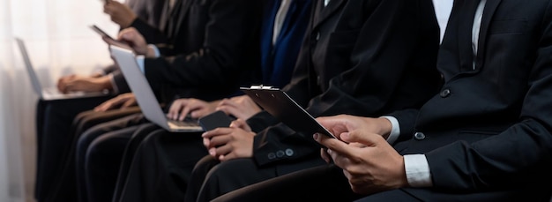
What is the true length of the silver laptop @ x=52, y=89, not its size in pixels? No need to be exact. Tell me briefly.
In the real world, the longest dimension of the silver laptop @ x=52, y=89 is about 1 foot.

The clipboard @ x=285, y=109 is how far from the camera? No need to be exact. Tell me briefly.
The distance between the lens and the clipboard @ x=285, y=109 is 8 feet.

